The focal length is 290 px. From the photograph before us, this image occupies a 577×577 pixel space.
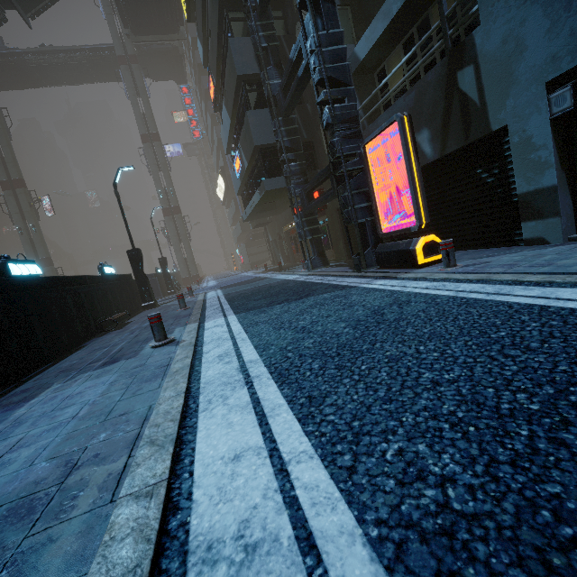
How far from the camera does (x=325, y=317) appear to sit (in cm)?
450

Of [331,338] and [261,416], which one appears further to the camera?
[331,338]

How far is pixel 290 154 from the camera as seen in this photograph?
40.3ft

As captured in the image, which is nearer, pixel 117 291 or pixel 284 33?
pixel 117 291

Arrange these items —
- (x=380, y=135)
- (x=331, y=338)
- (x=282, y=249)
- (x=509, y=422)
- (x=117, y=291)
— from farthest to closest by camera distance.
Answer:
(x=282, y=249)
(x=117, y=291)
(x=380, y=135)
(x=331, y=338)
(x=509, y=422)

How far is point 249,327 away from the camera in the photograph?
510cm

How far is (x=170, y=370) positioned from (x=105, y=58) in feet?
157

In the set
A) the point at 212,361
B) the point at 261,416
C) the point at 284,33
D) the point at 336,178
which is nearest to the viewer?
the point at 261,416

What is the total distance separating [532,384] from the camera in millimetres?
1758

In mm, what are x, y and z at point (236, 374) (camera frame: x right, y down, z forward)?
(-553, 918, 3076)

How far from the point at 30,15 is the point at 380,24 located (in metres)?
29.6

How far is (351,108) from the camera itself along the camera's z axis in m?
8.09

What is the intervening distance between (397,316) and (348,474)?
2566 mm

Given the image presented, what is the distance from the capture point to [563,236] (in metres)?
5.41

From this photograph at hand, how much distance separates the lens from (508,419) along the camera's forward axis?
153 centimetres

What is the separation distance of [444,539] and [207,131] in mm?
53419

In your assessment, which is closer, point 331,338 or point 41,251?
point 331,338

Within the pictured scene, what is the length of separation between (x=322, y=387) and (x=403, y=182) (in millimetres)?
8643

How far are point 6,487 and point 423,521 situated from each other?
8.94 ft

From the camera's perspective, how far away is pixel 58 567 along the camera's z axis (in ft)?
4.30

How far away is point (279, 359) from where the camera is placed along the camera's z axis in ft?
10.5

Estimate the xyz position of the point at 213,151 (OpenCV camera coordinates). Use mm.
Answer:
(-12109, -22115, 46406)

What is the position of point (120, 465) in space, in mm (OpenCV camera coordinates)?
(-1146, 1207, 1966)
